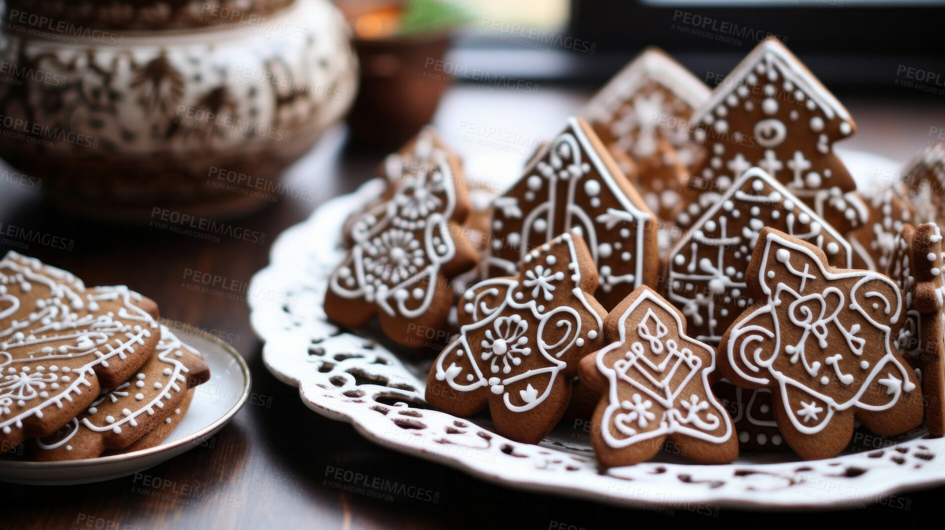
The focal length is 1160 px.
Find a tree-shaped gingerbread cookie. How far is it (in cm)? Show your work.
Position in the image: (822, 347)
Opposite edges: (758, 237), (879, 434)
Span in pixels = sqrt((879 - 758)^2 + (434 - 237)^2) = 231 px
Actual span: about 8.3 cm
Distance = focal length * actual span / span in pixels = 1160 * 8.3 / 231 = 41.7 cm
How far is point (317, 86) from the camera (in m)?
0.583
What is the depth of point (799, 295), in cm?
42.3
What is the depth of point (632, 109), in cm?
57.6
